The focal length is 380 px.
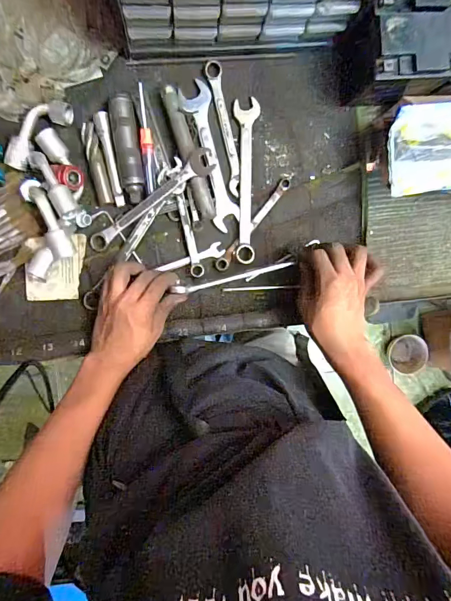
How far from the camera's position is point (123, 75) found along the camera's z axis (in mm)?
494

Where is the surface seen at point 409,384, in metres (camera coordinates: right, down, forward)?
(0.674, 0.309, 1.395)

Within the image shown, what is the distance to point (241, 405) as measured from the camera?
400 mm

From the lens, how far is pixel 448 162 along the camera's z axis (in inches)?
19.18

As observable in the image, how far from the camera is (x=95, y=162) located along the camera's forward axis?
49.8 cm

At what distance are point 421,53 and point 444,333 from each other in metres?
1.098

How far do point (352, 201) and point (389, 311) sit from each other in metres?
0.900

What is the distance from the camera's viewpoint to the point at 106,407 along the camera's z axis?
1.452ft

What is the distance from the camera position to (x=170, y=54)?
1.638 feet

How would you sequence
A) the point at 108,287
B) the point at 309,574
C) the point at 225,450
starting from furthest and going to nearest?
the point at 108,287
the point at 225,450
the point at 309,574

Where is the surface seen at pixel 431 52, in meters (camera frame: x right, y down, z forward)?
(0.246, -0.296, 0.455)

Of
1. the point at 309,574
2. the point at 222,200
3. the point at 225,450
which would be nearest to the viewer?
the point at 309,574

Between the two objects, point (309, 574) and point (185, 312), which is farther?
point (185, 312)

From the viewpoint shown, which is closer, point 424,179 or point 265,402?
point 265,402

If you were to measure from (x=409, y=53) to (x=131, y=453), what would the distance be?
0.540 m

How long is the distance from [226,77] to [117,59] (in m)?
0.143

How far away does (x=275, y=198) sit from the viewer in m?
0.540

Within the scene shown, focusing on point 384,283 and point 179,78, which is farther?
point 384,283

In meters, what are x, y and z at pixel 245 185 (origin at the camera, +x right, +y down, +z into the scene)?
(0.028, -0.161, 0.535)

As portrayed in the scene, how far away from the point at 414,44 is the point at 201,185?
0.990ft

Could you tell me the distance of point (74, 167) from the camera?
48.3 centimetres

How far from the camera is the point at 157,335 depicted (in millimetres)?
495

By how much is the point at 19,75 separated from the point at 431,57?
19.72 inches
